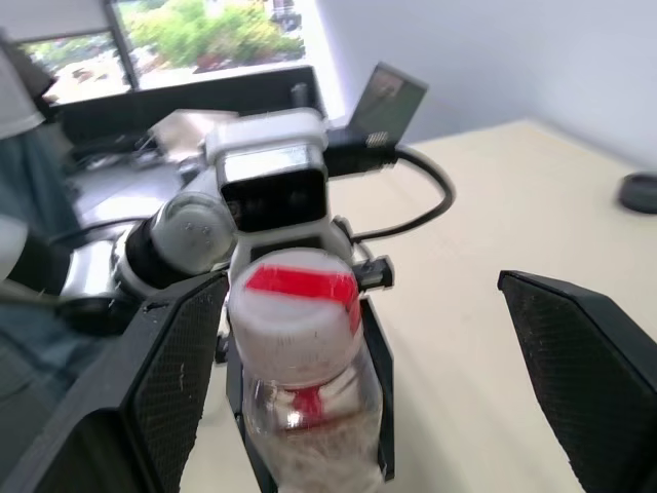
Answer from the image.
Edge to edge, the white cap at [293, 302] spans 3.2 cm.
